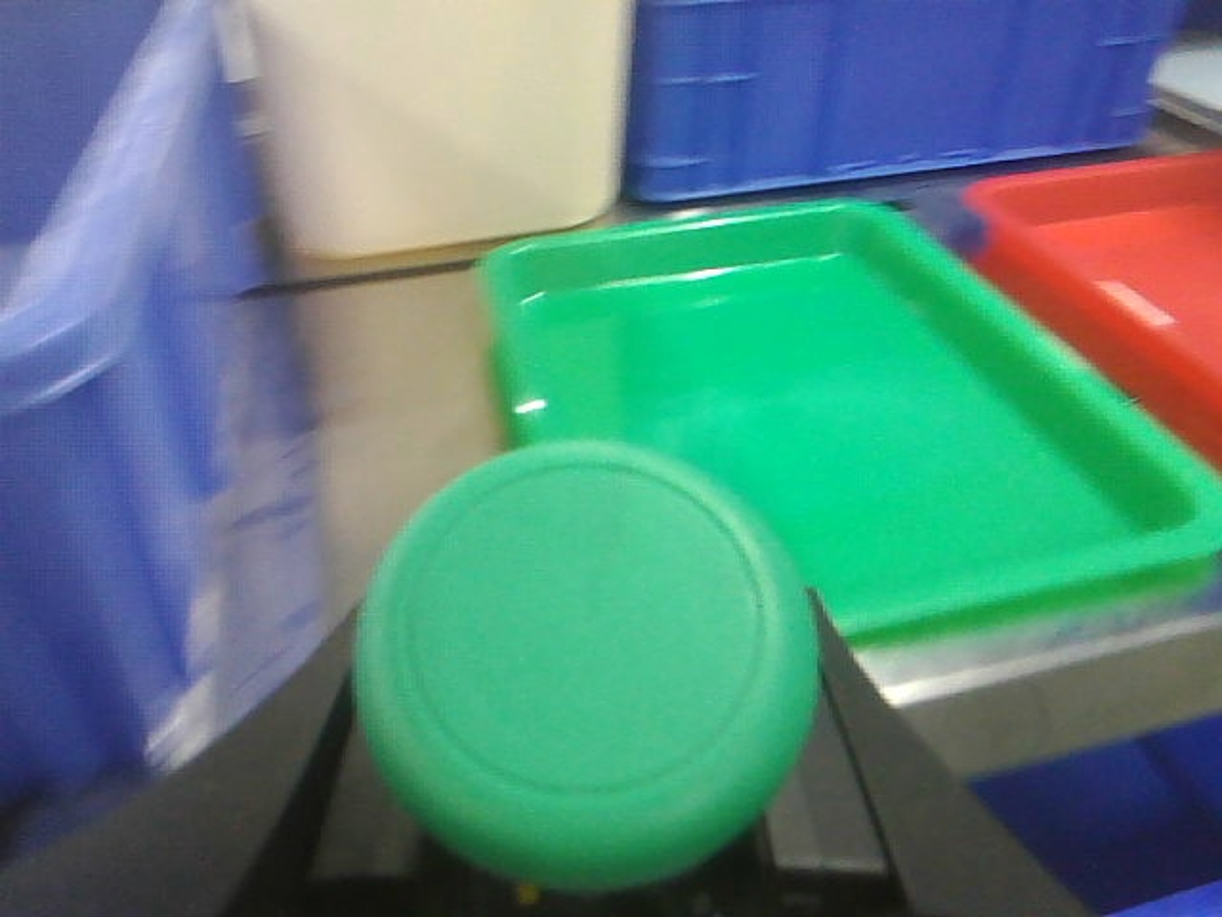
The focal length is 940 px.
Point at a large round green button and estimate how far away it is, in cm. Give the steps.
Pixel: (587, 640)
Endpoints: (399, 537), (768, 796)
Apparent size = √((768 - 399)² + (796 - 537)²) = 451 px
Actual size ≈ 3.7 cm
Depth = focal length · actual size / apparent size = 940 · 3.7 / 451 = 7.7 cm
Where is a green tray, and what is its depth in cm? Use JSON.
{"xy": [948, 472], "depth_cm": 42.9}
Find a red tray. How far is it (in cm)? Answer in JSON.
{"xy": [1104, 249], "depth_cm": 60.9}
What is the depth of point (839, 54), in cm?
64.7
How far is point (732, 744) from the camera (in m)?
0.07
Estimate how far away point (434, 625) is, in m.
0.08
